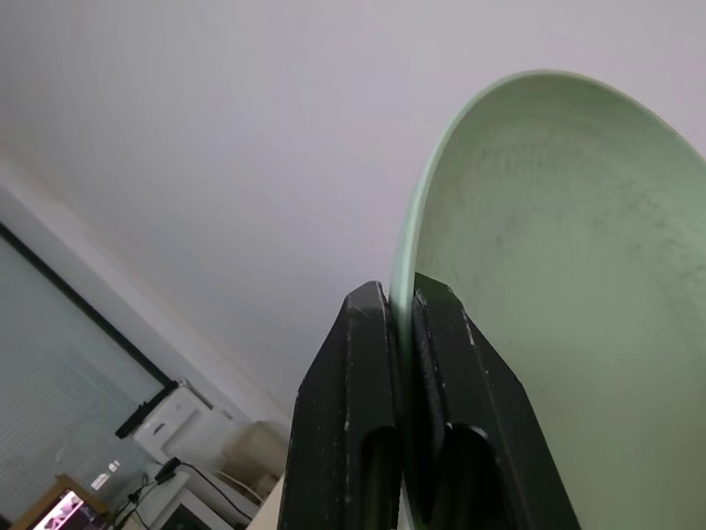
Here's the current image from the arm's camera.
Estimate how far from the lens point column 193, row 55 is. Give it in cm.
around 79.7 centimeters

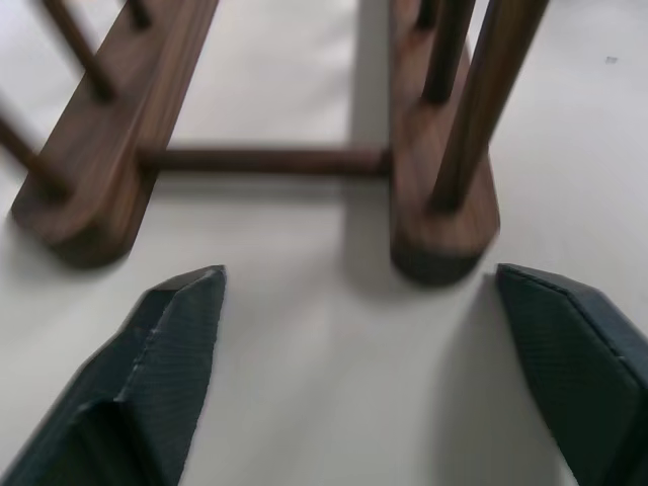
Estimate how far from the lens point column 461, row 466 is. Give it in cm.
around 8.1 centimeters

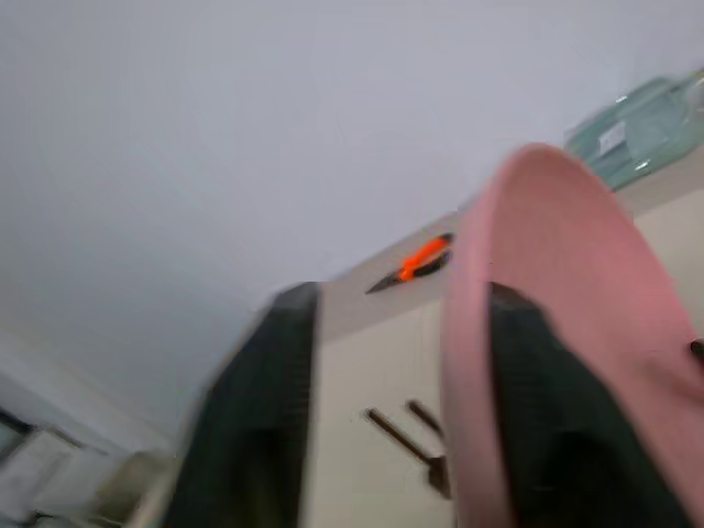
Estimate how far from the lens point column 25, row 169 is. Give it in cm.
around 86.0 centimeters

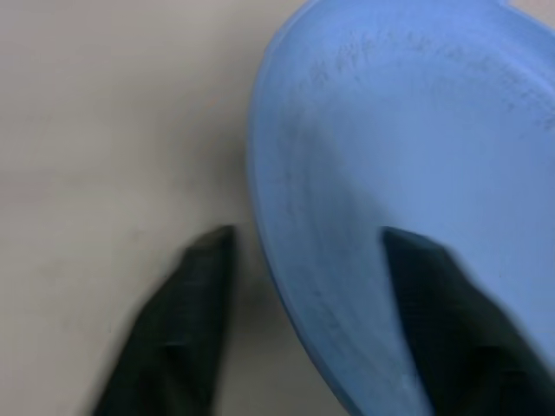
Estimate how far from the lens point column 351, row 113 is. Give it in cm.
around 13.3 centimeters

